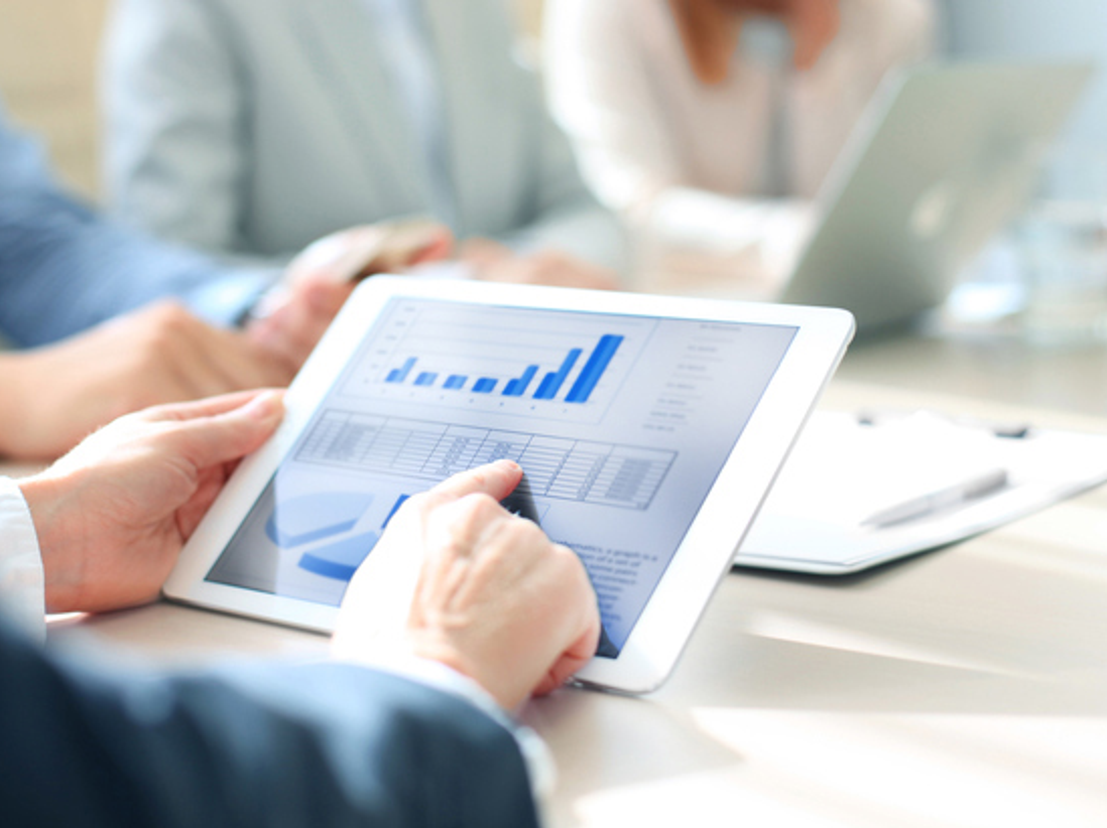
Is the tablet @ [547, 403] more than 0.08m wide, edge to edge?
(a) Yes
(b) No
a
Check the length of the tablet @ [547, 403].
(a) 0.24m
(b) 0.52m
a
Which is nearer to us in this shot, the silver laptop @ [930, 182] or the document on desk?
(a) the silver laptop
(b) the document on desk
b
